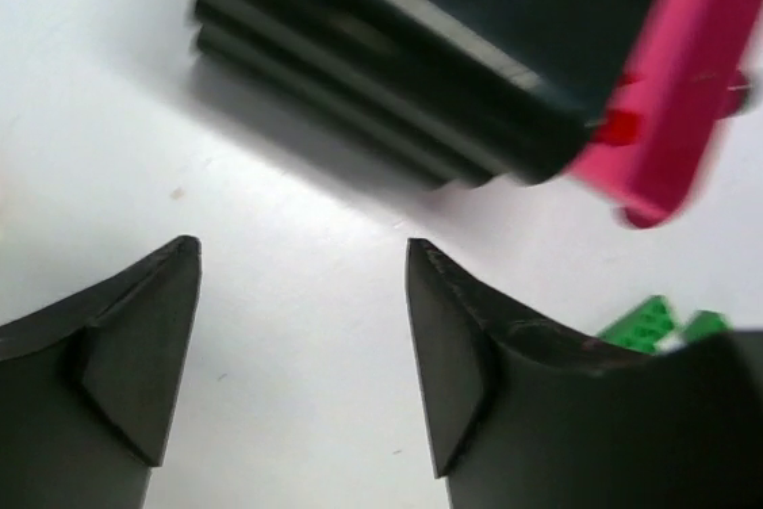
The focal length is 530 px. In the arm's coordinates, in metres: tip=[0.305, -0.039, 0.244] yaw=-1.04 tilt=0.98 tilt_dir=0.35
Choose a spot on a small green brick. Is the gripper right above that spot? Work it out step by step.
Small green brick: pixel (647, 325)
Going straight down, the gripper lands at: (229, 235)
Gap right in the picture ≈ 0.333 m
Gap up in the picture ≈ -0.074 m
Picture right, in the arm's axes = (cos(yaw), sin(yaw)) = (cos(-1.04), sin(-1.04)) = (0.506, -0.862)
Picture up, in the arm's axes = (-sin(yaw), cos(yaw)) = (0.862, 0.506)
Move = gap right · picture right + gap up · picture up = 0.333 · (0.506, -0.862) + (-0.074) · (0.862, 0.506) = (0.105, -0.324) m
Target = tip + move = (0.305, -0.039) + (0.105, -0.324) = (0.410, -0.363) m
Distance to move = √(0.105² + (-0.324)²) = 0.341 m
Lined up (within 0.02 m)? 0.341 ≥ 0.02, so no
